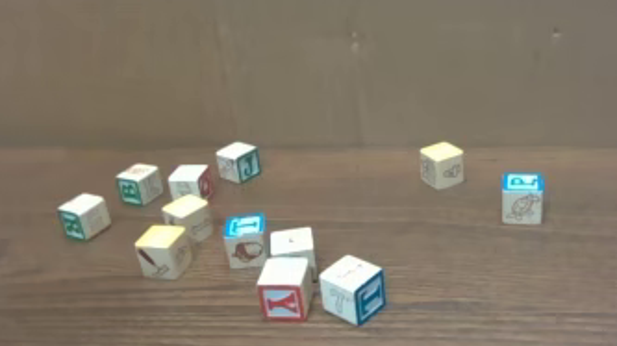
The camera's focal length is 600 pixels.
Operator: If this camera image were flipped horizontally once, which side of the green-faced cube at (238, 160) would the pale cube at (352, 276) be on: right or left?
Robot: left
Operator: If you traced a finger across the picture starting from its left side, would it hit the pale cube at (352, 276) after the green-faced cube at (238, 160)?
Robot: yes
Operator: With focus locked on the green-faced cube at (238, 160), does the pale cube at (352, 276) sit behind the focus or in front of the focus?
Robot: in front of the focus
